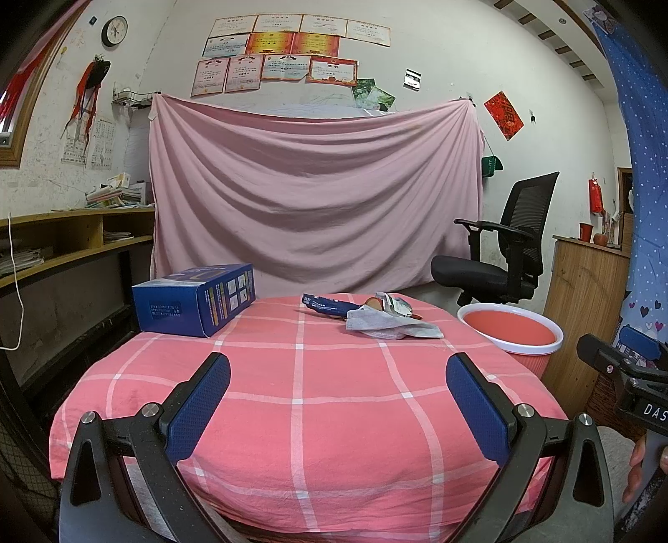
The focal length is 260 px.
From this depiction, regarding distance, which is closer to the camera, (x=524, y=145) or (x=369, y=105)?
(x=369, y=105)

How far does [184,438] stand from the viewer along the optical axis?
63 mm

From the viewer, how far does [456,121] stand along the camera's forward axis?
119.3 centimetres

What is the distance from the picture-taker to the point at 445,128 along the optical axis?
120.2 centimetres

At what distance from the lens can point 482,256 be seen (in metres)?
1.458

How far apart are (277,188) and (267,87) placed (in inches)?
23.76

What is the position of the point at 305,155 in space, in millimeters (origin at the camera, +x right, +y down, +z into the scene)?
(-140, -616, 1126)

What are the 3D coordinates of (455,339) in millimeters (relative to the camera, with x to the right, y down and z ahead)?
(183, 87, 351)

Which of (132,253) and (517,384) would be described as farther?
(132,253)

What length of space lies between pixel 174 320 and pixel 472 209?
1510mm

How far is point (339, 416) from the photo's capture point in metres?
0.196

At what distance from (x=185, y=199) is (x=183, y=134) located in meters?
0.343

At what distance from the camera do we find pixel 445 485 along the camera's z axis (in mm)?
131

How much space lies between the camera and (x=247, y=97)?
3.391ft

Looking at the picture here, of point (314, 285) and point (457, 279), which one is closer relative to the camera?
point (457, 279)

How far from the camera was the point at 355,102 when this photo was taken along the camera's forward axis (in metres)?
1.130

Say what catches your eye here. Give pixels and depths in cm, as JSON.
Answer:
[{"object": "pink checked tablecloth", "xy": [334, 401], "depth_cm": 21.5}, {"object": "blue box", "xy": [196, 299], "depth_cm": 29.2}, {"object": "pink sheet", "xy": [317, 201], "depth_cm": 117.7}]

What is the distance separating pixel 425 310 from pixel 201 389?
0.493 m
